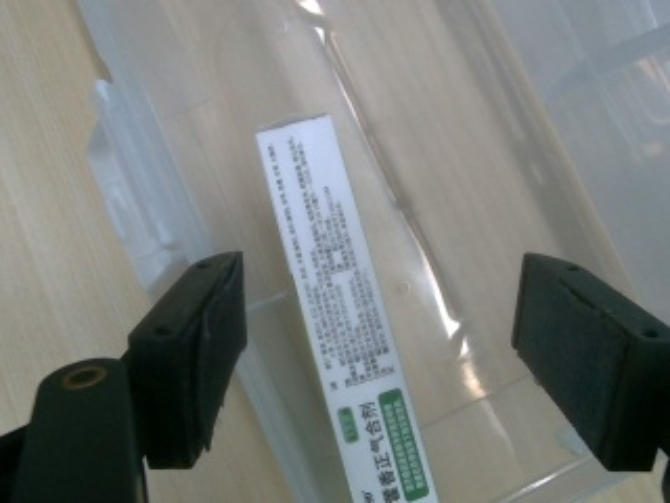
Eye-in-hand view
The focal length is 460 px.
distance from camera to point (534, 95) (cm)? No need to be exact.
Depth: 26cm.
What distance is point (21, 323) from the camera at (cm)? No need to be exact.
Looks like 24cm.
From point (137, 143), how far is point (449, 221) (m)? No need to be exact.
0.17m or so.
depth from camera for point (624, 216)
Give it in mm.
Somewhere near 259mm.
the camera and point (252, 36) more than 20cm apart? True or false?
True.
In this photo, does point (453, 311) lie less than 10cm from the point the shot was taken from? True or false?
False.
